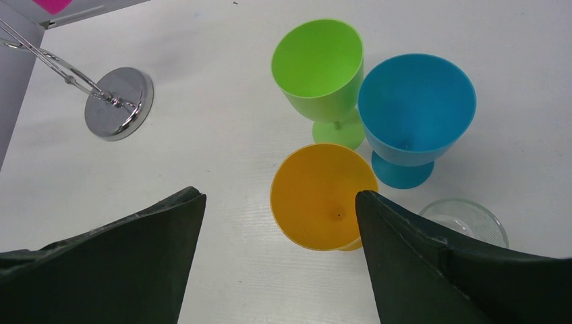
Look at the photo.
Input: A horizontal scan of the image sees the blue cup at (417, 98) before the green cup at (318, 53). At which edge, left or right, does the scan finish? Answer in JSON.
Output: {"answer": "left"}
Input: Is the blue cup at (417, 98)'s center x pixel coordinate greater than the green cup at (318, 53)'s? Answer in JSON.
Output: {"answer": "yes"}
